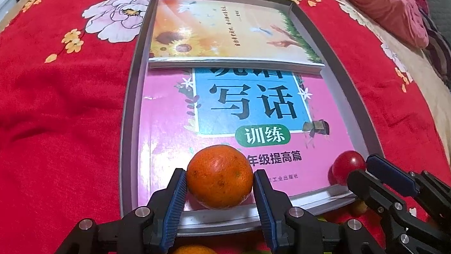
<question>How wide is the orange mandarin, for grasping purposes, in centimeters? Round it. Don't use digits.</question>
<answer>Four centimetres</answer>
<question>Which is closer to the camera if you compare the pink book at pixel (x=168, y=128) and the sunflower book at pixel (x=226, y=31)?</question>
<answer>The pink book</answer>
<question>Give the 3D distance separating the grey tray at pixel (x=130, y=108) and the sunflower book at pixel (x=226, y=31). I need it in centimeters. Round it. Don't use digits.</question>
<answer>Fifteen centimetres</answer>
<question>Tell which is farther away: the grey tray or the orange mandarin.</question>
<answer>The grey tray</answer>
